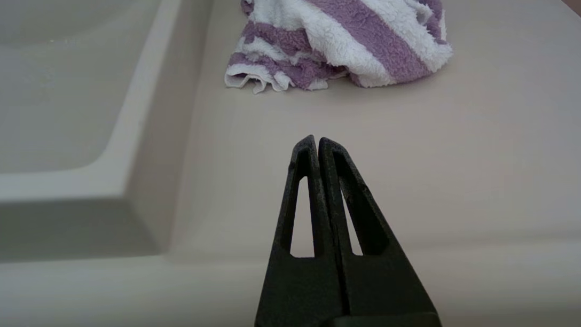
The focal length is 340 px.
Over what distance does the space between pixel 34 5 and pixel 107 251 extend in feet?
1.078

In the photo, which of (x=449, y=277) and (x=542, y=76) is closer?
(x=449, y=277)

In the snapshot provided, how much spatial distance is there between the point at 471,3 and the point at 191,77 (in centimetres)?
30.9

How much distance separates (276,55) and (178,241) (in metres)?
0.159

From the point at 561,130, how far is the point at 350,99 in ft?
0.518

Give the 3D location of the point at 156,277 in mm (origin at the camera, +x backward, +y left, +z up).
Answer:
(-184, 71, -61)

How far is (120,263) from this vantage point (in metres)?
0.189

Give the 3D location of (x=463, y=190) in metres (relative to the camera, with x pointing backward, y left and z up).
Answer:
(-0.220, -0.112, -0.018)

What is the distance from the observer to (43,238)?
17.4 cm

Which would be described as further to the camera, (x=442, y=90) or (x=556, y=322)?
(x=442, y=90)

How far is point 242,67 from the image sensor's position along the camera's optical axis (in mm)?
277

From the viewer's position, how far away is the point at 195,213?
21.1cm

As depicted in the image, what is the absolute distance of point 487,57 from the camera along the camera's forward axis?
0.307 metres

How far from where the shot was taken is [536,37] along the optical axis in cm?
32.4

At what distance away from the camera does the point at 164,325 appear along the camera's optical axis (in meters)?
0.175

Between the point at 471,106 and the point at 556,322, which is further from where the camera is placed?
the point at 471,106

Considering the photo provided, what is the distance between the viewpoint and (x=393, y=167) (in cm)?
23.3

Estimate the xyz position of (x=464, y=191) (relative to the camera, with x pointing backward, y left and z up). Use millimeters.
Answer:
(-220, -113, -18)

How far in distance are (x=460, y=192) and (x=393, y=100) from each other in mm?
93

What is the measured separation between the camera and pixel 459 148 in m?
0.242

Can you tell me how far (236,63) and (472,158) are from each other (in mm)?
192
